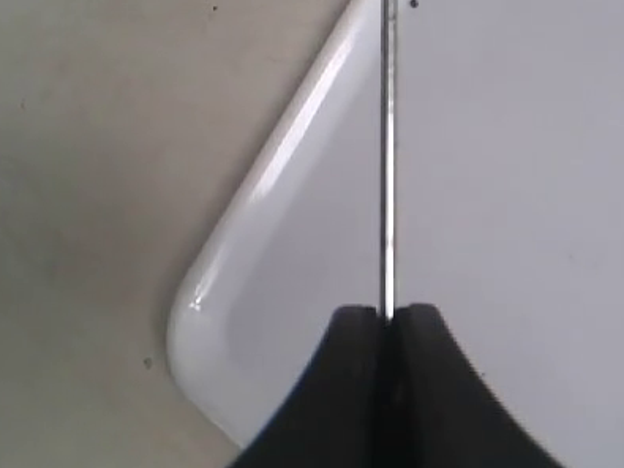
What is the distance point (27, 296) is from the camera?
35.3 centimetres

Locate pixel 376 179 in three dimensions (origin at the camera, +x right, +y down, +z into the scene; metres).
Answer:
(0.023, -0.019, 0.273)

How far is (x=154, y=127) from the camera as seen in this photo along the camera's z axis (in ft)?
1.129

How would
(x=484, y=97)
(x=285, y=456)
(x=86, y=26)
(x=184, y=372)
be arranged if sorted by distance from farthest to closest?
(x=86, y=26) > (x=184, y=372) > (x=484, y=97) > (x=285, y=456)

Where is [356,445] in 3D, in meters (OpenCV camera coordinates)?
(0.005, 0.021, 0.082)

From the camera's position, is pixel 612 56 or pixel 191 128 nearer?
pixel 612 56

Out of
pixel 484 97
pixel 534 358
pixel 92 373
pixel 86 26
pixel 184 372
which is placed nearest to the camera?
pixel 534 358

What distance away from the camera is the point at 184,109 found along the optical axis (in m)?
0.338

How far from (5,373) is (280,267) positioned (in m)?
0.137

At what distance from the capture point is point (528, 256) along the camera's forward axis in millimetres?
236

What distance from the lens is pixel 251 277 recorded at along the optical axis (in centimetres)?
29.0

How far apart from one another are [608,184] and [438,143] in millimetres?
60

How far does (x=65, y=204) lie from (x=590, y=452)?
24.5 cm

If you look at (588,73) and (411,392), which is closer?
(411,392)

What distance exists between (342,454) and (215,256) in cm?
21.8

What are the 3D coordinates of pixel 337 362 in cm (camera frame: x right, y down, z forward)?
(0.3, 1.6, 9.9)

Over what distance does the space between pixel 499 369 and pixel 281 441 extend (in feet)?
0.529

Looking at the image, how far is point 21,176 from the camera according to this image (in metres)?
0.381

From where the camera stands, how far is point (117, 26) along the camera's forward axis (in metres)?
0.379

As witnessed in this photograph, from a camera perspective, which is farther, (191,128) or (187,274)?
(191,128)

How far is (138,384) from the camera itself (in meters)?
0.306

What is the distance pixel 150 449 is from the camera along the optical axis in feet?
0.964

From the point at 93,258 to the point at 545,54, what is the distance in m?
0.202
